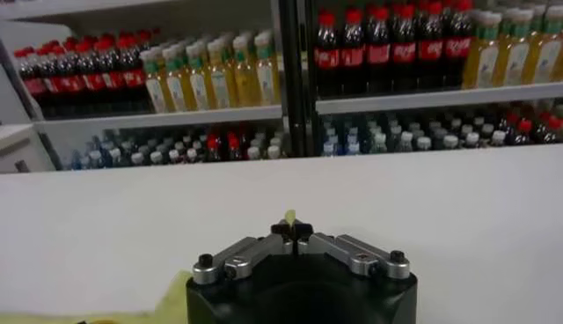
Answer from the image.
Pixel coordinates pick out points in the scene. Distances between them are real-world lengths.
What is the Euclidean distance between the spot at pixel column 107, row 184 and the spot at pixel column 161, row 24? 96 centimeters
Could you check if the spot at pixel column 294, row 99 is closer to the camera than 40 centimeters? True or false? False
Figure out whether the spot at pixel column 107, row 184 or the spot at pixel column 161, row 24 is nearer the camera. The spot at pixel column 107, row 184
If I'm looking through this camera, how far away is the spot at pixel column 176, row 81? 90 centimeters
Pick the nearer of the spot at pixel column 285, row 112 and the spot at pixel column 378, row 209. The spot at pixel column 378, row 209
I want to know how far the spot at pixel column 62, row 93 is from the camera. 96 centimeters
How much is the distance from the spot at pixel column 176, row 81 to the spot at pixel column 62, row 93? 41 centimeters
